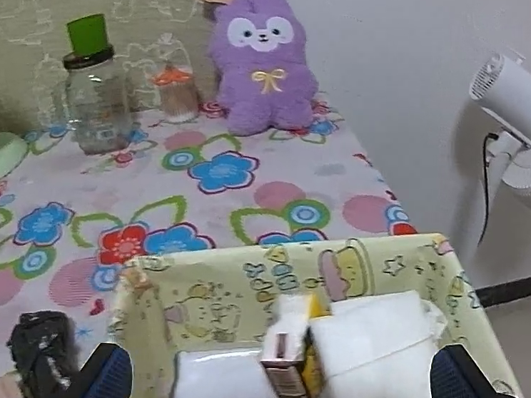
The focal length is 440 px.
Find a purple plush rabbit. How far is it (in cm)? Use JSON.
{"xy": [257, 45], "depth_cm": 55.4}
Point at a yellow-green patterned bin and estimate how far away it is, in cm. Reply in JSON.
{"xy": [202, 299], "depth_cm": 26.6}
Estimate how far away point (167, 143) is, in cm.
57.9
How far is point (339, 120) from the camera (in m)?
0.613
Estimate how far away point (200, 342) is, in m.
0.291
